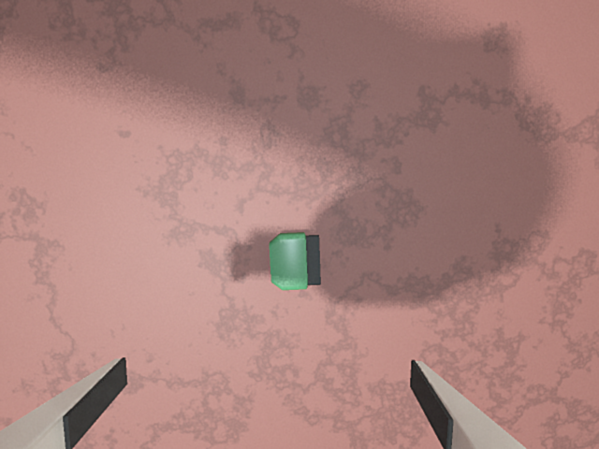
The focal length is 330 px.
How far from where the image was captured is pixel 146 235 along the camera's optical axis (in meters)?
0.188

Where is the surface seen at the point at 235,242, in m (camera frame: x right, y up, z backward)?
(-0.037, -0.010, -0.190)

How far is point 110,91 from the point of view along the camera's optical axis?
0.583 feet

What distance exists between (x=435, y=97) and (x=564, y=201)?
3.79 inches

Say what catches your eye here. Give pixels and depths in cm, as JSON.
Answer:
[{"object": "plug", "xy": [295, 261], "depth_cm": 18.1}]

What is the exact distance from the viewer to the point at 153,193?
0.185 m

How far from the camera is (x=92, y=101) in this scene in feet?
0.585

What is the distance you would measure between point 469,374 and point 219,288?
0.528 feet

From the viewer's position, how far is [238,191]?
186 millimetres

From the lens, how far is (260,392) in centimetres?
20.2

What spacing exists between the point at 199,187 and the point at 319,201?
0.068 metres

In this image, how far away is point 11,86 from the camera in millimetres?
177

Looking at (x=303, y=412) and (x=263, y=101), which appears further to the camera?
(x=303, y=412)

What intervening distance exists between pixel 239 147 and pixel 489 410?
22.1 cm

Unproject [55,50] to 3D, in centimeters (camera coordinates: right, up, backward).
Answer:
(-12.9, 9.2, -17.5)

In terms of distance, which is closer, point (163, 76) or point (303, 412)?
point (163, 76)

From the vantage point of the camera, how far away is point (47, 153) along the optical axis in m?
0.182
